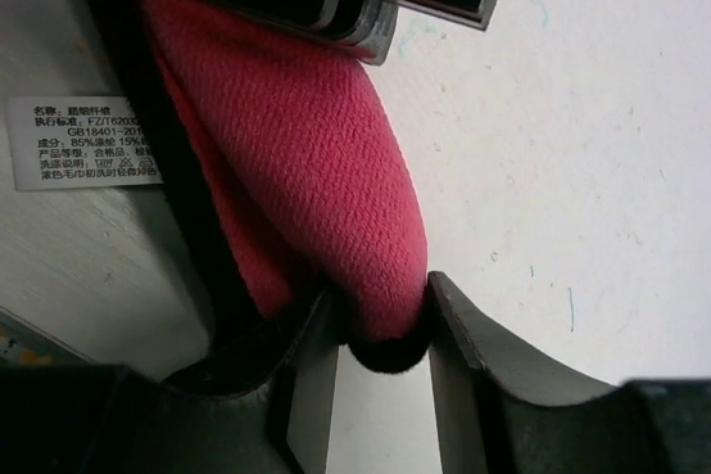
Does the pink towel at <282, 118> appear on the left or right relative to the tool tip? Easy: left.
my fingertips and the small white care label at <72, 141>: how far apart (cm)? The small white care label at <72, 141> is 8.7 centimeters away.
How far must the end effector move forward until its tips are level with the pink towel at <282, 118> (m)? Approx. 0.013 meters.
